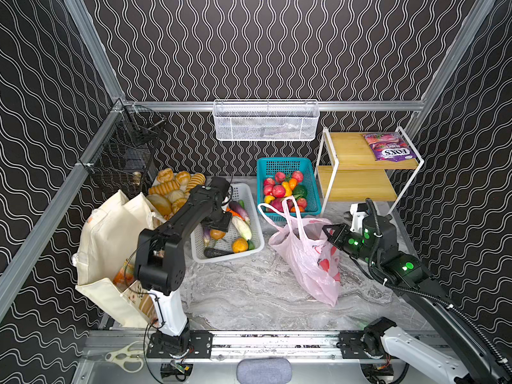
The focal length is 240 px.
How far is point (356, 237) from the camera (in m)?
0.624
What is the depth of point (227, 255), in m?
0.848
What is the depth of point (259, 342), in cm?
77.4
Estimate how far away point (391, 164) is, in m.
0.809
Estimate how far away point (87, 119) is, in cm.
77.3
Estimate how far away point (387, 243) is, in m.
0.523
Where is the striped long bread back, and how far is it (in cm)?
(162, 188), 113.2 cm
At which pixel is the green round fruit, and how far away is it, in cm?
(299, 190), 109.5 cm
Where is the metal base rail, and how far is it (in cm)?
(316, 345), 76.8 cm
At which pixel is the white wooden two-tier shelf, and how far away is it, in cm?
(352, 166), 80.5 cm
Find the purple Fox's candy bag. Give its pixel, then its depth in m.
(391, 146), 0.822 m
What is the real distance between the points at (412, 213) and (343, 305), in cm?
52.4
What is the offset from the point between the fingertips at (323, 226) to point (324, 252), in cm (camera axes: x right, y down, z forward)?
1.7, 9.1, 4.4
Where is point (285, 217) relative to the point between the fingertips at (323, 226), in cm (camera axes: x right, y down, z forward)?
-11.1, -2.6, 4.6
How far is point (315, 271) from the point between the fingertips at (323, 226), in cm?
14.0
